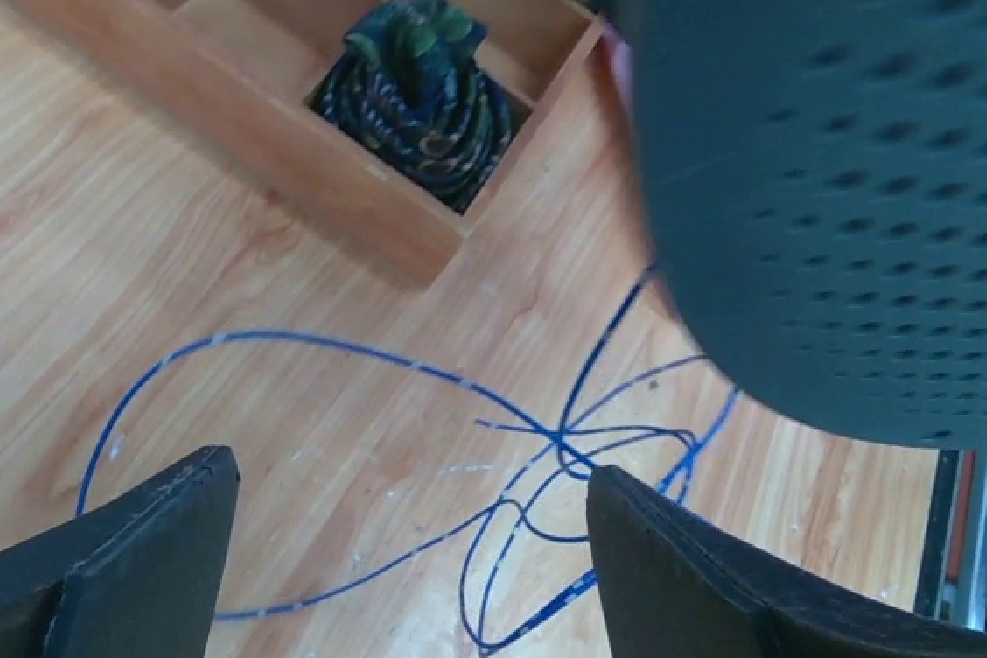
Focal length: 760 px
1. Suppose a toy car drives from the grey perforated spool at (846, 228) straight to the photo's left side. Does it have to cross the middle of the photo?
yes
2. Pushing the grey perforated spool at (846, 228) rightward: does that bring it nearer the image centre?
no
